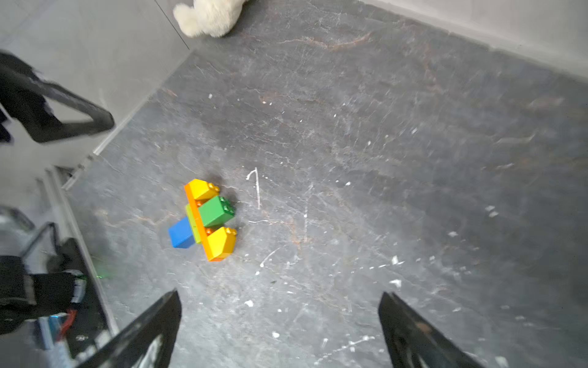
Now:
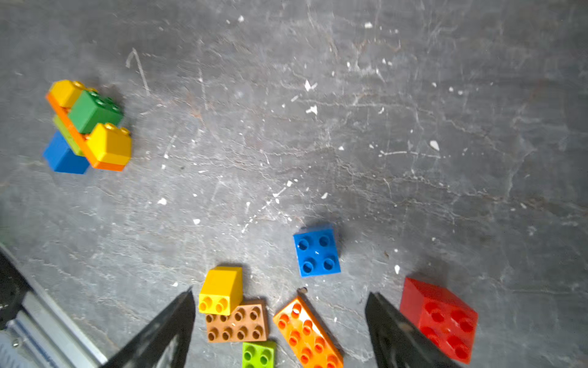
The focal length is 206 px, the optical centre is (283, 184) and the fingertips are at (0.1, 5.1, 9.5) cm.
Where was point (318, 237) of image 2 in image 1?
out of view
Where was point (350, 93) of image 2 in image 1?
[430, 282]
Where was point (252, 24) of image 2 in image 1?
[356, 191]
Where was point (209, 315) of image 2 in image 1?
out of view
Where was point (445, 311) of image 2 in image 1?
out of view
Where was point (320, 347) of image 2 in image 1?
out of view
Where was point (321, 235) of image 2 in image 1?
out of view
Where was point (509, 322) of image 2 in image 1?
out of view
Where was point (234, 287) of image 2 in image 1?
out of view
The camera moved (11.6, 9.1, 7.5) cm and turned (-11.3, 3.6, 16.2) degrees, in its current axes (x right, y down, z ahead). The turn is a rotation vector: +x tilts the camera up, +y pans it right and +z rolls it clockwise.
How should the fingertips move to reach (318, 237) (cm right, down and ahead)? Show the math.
In image 1: out of view, so can't triangulate
Estimated depth ≈ 16.5 cm
Right of the camera ≈ 2.8 cm
Down from the camera ≈ 4.0 cm
From the fingertips = (right, down, depth) - fingertips = (2.8, 4.0, 16.5) - (0.1, 5.1, 9.5) = (2.7, -1.1, 7.0) cm
Between the fingers? no
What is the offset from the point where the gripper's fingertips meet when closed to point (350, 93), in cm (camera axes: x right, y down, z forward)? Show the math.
In image 1: (430, 282)
Lens distortion: small, but non-square pixels can throw off triangulation
Estimated depth ≈ 20.3 cm
Right of the camera ≈ 6.6 cm
Down from the camera ≈ -8.4 cm
From the fingertips = (right, down, depth) - fingertips = (6.6, -8.4, 20.3) - (0.1, 5.1, 9.5) = (6.5, -13.5, 10.8) cm
Between the fingers? no
